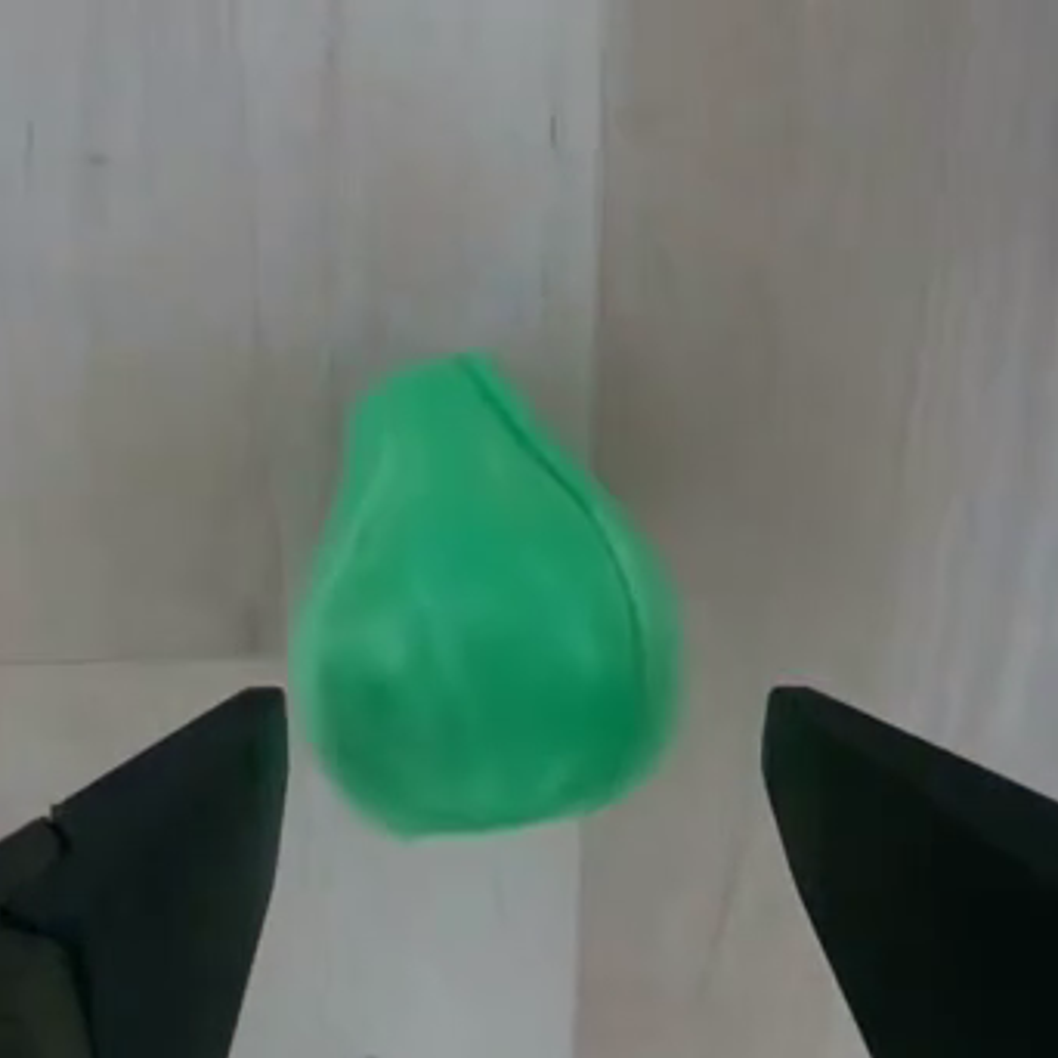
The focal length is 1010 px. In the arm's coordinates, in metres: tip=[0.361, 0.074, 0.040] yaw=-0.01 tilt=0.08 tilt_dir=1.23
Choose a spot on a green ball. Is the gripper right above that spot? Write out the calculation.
Green ball: pixel (484, 607)
Going straight down, the gripper lands at: (535, 735)
Offset right in the image: about -0.006 m
Offset up in the image: about 0.014 m
Image right, in the arm's axes = (cos(yaw), sin(yaw)) = (cos(-0.01), sin(-0.01)) = (1.000, -0.010)
Image up, in the arm's axes = (-sin(yaw), cos(yaw)) = (0.010, 1.000)
Move = offset right * image right + offset up * image up = -0.006 * (1.000, -0.010) + 0.014 * (0.010, 1.000) = (-0.006, 0.014) m
New position = tip + move = (0.361, 0.074) + (-0.006, 0.014) = (0.355, 0.088) m
Distance to move = sqrt((-0.006)^2 + 0.014^2) = 0.015 m
Lined up (within 0.02 m)? 0.015 < 0.02, so yes
